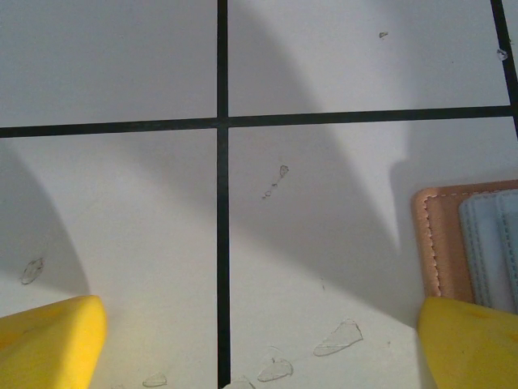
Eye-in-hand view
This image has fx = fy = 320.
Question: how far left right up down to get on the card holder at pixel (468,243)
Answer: 6.0 cm to the right and 1.9 cm up.

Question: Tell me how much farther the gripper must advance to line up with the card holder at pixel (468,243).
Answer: 0.8 cm.

